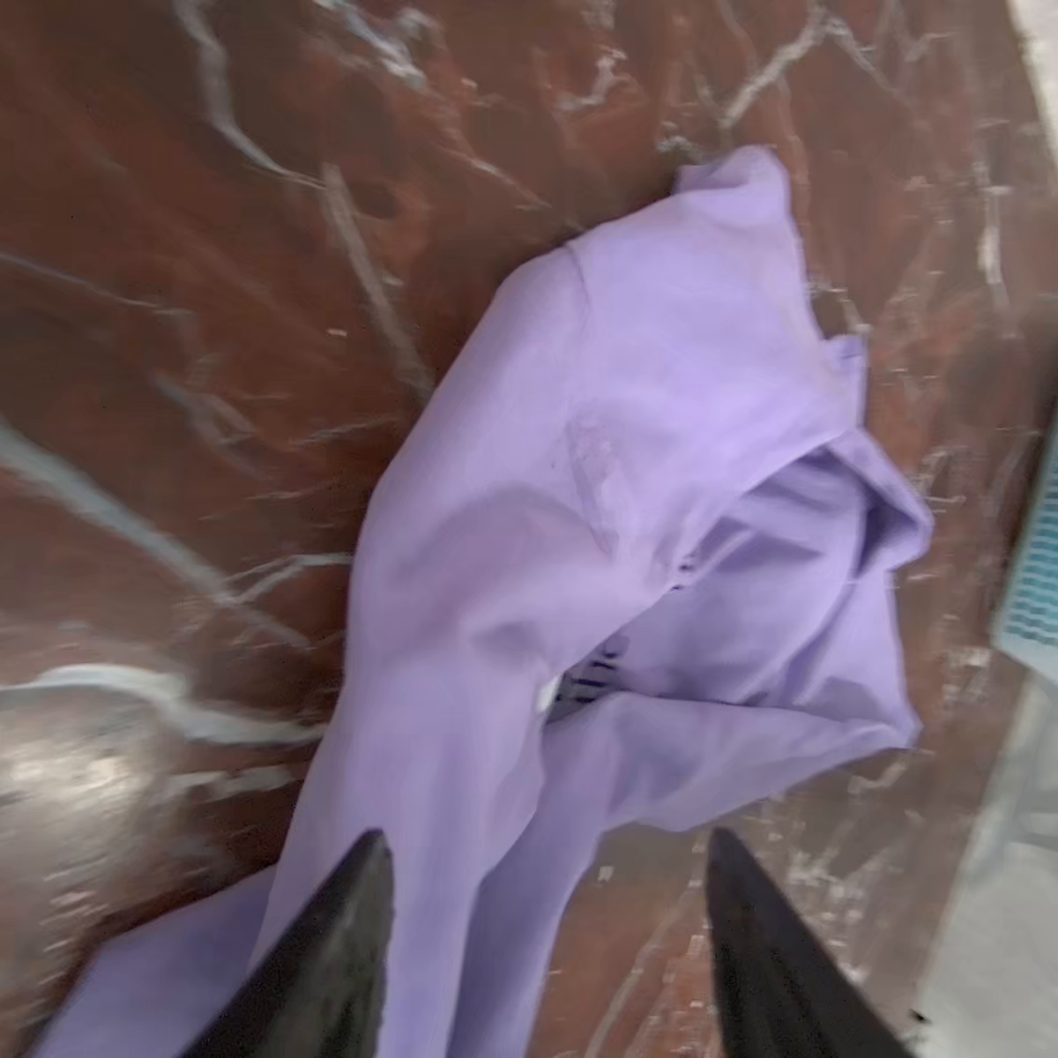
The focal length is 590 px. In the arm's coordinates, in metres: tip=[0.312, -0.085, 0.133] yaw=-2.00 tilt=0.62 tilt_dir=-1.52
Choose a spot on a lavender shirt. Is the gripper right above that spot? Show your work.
Lavender shirt: at (620, 459)
Where the gripper would land: (341, 628)
Offset right in the image ≈ 0.084 m
Offset up in the image ≈ 0.050 m
Image right, in the arm's axes = (cos(yaw), sin(yaw)) = (cos(-2.00), sin(-2.00)) = (-0.416, -0.909)
Image up, in the arm's axes = (-sin(yaw), cos(yaw)) = (0.909, -0.416)
Move = offset right * image right + offset up * image up = 0.084 * (-0.416, -0.909) + 0.050 * (0.909, -0.416) = (0.011, -0.097) m
Target = tip + move = (0.312, -0.085) + (0.011, -0.097) = (0.323, -0.182) m
Distance to move = sqrt(0.011^2 + (-0.097)^2) = 0.098 m
Lined up (within 0.02 m)? 0.098 >= 0.02, so no
